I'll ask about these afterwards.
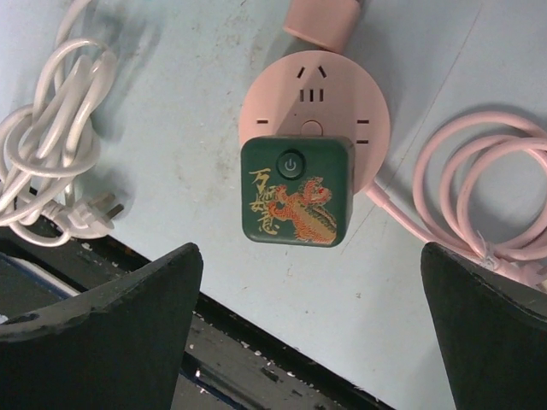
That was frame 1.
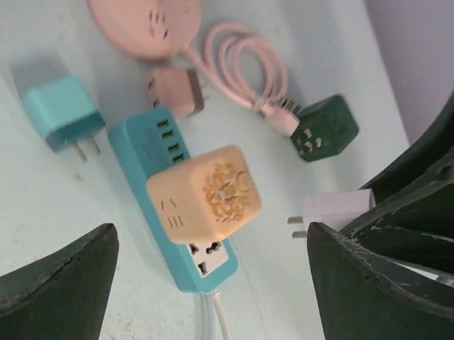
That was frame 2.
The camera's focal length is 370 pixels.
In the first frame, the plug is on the left.
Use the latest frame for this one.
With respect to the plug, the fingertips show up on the right side of the frame.
